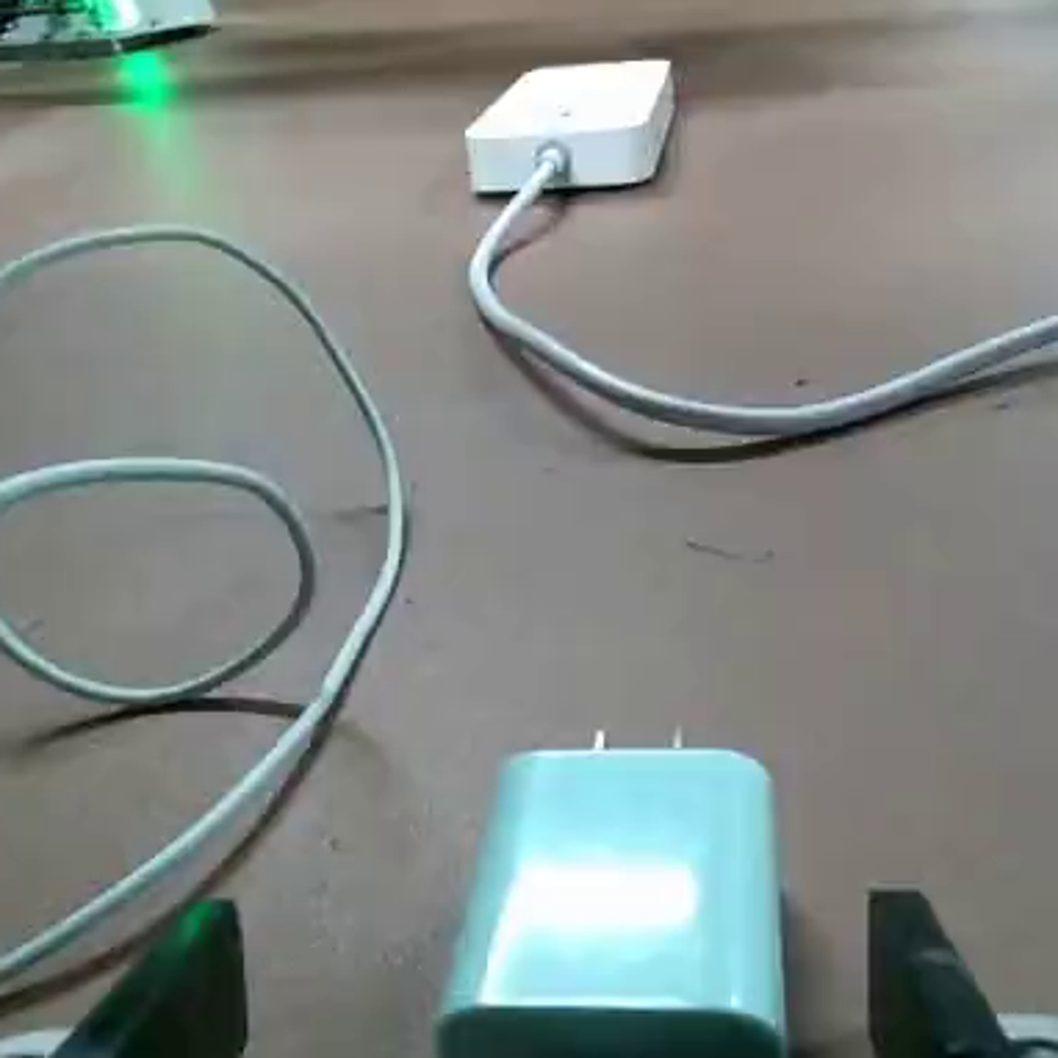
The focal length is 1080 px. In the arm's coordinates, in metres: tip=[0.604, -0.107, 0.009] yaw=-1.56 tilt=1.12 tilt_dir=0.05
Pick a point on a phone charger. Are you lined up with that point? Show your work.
Phone charger: at (621, 929)
Going straight down, the gripper lands at: (565, 906)
Offset right in the picture ~ 0.010 m
Offset up in the picture ~ -0.018 m
Picture right, in the arm's axes = (cos(yaw), sin(yaw)) = (cos(-1.56), sin(-1.56)) = (0.011, -1.000)
Picture up, in the arm's axes = (-sin(yaw), cos(yaw)) = (1.000, 0.011)
Move = offset right * picture right + offset up * picture up = 0.010 * (0.011, -1.000) + (-0.018) * (1.000, 0.011) = (-0.018, -0.010) m
Goal = tip + move = (0.604, -0.107) + (-0.018, -0.010) = (0.586, -0.117) m
Distance to move = sqrt((-0.018)**2 + (-0.010)**2) = 0.021 m
Lined up (within 0.02 m)? 0.021 >= 0.02, so no
